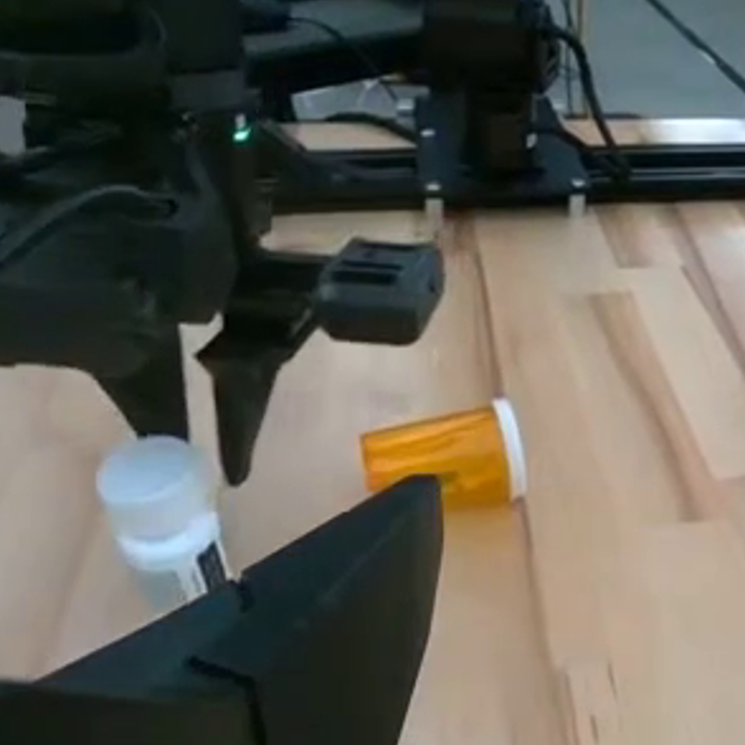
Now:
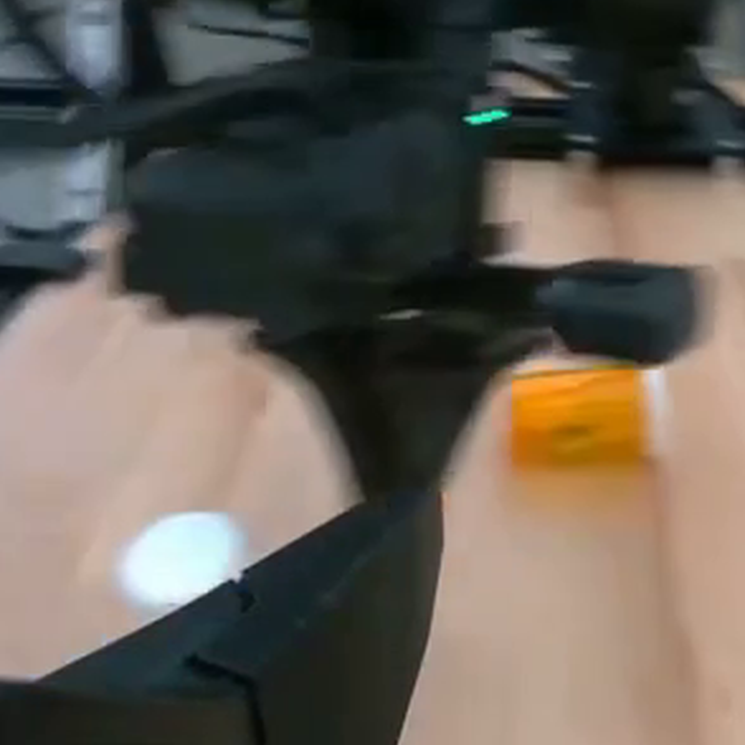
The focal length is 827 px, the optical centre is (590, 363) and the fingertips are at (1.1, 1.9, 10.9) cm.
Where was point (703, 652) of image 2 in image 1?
[574, 686]
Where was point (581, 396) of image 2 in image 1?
[442, 446]
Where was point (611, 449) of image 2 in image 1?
[474, 496]
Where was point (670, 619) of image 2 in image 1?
[543, 657]
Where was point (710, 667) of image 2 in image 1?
[581, 700]
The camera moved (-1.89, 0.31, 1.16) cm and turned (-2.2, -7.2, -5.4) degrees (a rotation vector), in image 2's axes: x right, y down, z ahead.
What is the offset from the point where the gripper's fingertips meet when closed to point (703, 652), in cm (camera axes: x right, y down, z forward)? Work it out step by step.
Match in image 1: (574, 686)
Lens distortion: small
Corrected for the turn = (574, 686) rotated by (2.2, 7.2, 5.4) degrees = (649, 653)
Parallax in x = 649 − 703 = -54 px
Pixels from centre = 649 − 590 = 59 px
Depth = (focal length × move right − pixels from centre × move ahead) ÷ parallax = (827 × (-1.89) − 59 × 1.16) ÷ (-54) = (-1563.03 − 68.44) ÷ (-54) = -1631.47 ÷ (-54) = 30.2 cm
Right of the camera = (x − centre x) × depth ÷ focal length = (703 − 590) × 30.2 ÷ 827 = 4.1 cm
Down from the camera = (y − centre y) × depth ÷ focal length = (652 − 363) × 30.2 ÷ 827 = 10.6 cm
Offset = (right, down, depth) − fingertips = (4.1, 10.6, 30.2) − (1.1, 1.9, 10.9) = (3.0, 8.7, 19.3) cm
Would the fingertips close on that exact spot? no
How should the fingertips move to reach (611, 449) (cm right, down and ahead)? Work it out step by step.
Match in image 1: (474, 496)
Lens distortion: small
Corrected for the turn = (474, 496) rotated by (2.2, 7.2, 5.4) degrees = (569, 456)
Parallax in x = 569 − 611 = -42 px
Pixels from centre = 569 − 590 = -21 px
Depth = (focal length × move right − pixels from centre × move ahead) ÷ parallax = (827 × (-1.89) − (-21) × 1.16) ÷ (-42) = (-1563.03 − (-24.36)) ÷ (-42) = -1538.67 ÷ (-42) = 36.6 cm
Right of the camera = (x − centre x) × depth ÷ focal length = (611 − 590) × 36.6 ÷ 827 = 0.9 cm
Down from the camera = (y − centre y) × depth ÷ focal length = (449 − 363) × 36.6 ÷ 827 = 3.8 cm
Offset = (right, down, depth) − fingertips = (0.9, 3.8, 36.6) − (1.1, 1.9, 10.9) = (-0.2, 1.9, 25.7) cm
Would the fingertips close on that exact spot? no
